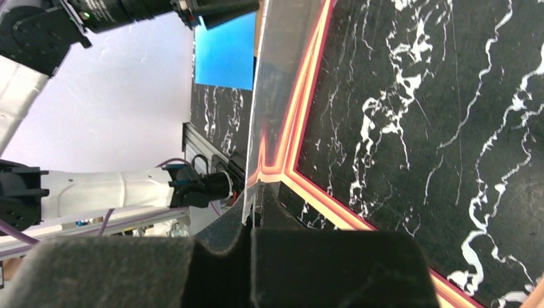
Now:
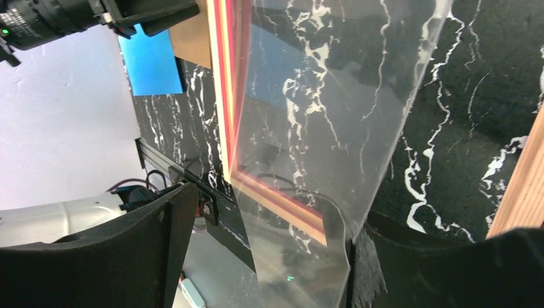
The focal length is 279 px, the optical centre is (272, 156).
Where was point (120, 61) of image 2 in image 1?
[190, 50]
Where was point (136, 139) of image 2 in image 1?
[184, 123]
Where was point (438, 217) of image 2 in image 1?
[496, 247]
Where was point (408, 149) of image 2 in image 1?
[479, 181]
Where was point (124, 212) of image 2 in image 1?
[172, 190]
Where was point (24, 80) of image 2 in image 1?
[108, 49]
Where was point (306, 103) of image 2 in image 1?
[384, 123]
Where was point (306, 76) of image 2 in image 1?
[390, 99]
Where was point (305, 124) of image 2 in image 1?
[377, 141]
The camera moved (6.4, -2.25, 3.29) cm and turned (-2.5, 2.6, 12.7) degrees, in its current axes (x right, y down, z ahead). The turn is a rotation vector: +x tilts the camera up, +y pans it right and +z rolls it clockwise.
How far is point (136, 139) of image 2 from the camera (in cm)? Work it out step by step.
Match in image 1: (184, 123)
Lens distortion: small
Without the rotation = (184, 123) rotated by (2.5, -2.6, -12.7) degrees = (163, 132)
Parallax in x = 163 − 136 = 27 px
Pixels from centre = 163 − 272 = -109 px
Depth = (focal length × move right − pixels from centre × move ahead) / parallax = (279 × 6.4 − (-109) × 3.29) / 27 = (1785.6 − (-358.61)) / 27 = 2144.21 / 27 = 79.4 cm
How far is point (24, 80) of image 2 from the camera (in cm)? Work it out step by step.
Match in image 1: (108, 49)
Lens distortion: small
Without the rotation = (108, 49) rotated by (2.5, -2.6, -12.7) degrees = (66, 74)
Parallax in x = 66 − 24 = 42 px
Pixels from centre = 66 − 272 = -206 px
Depth = (focal length × move right − pixels from centre × move ahead) / parallax = (279 × 6.4 − (-206) × 3.29) / 42 = (1785.6 − (-677.74)) / 42 = 2463.34 / 42 = 58.7 cm
